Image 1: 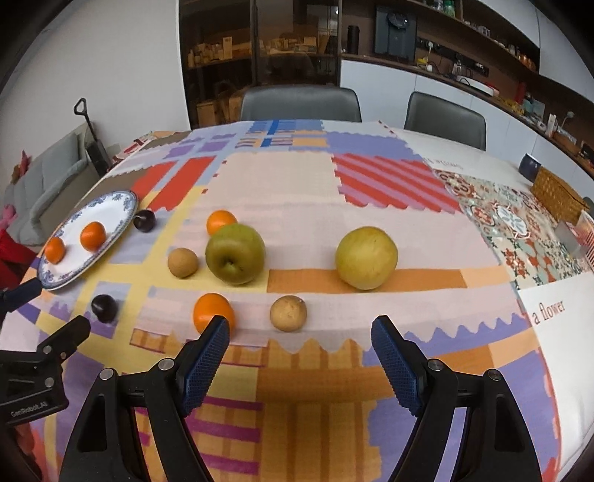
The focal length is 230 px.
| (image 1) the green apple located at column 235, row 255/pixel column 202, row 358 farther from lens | the green apple located at column 235, row 255 |
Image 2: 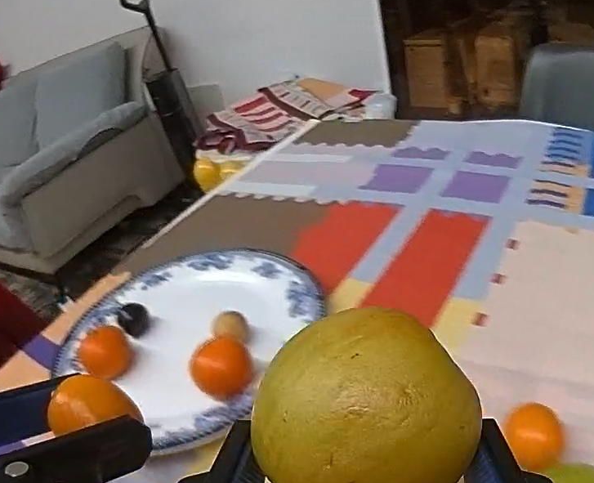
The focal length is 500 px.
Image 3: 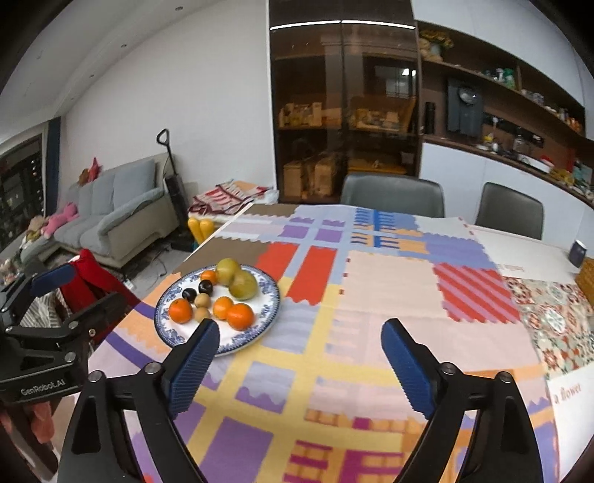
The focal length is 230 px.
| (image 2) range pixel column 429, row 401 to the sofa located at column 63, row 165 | 1966 mm |
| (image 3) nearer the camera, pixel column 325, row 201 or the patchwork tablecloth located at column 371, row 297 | the patchwork tablecloth located at column 371, row 297 |
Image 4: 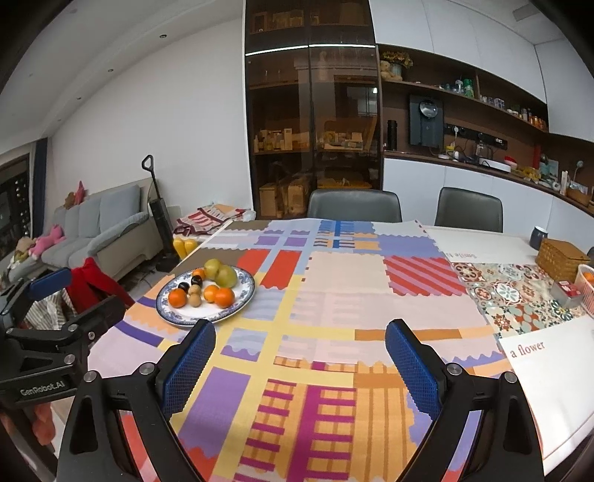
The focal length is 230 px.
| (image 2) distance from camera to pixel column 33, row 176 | 1673 mm |
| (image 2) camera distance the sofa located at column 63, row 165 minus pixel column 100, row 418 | 1634 mm |
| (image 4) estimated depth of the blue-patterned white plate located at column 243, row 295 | 438 mm |
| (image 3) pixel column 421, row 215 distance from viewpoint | 694 mm |
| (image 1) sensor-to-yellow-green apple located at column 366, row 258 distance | 161 mm |
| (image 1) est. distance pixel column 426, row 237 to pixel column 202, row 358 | 248 mm |
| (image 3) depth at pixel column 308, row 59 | 953 mm |
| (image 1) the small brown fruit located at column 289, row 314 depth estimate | 147 mm |
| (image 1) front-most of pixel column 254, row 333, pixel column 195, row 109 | pixel column 254, row 333 |
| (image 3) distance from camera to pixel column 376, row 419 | 201 mm |
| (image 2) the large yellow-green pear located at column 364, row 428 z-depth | 83 mm |
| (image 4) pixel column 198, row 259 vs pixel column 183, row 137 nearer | pixel column 198, row 259 |
